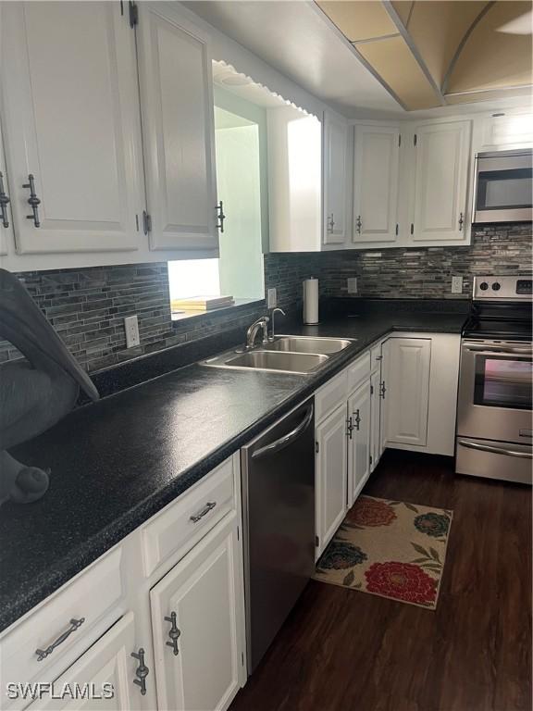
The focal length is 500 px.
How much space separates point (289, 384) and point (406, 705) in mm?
1090

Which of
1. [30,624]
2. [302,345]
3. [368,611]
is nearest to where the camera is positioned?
[30,624]

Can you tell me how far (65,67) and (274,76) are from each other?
1370mm

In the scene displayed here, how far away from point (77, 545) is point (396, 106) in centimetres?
292

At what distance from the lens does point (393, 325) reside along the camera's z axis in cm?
312

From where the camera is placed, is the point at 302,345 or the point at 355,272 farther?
the point at 355,272

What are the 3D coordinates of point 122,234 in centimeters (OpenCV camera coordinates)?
(-40, -33, 138)

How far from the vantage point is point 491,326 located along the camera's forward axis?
3137 millimetres

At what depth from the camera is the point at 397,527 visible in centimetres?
254

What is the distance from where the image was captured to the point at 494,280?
3.35m

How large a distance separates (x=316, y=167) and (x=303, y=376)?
1412mm

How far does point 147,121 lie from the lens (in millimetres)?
1434

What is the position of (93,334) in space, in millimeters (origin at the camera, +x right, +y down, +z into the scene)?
(-591, -71, 1713)

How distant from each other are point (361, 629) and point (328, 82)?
2.46 meters

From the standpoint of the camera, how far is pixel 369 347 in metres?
2.68

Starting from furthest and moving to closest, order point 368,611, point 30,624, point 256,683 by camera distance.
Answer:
point 368,611 → point 256,683 → point 30,624

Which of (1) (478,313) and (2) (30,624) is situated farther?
(1) (478,313)

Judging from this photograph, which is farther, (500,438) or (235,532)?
(500,438)

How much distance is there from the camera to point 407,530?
2.51 m

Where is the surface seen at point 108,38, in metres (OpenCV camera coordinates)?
(-0.41, -0.82, 1.29)

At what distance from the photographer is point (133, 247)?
143cm

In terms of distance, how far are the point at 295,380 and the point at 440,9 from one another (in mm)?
1514

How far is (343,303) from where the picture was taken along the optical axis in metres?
3.82
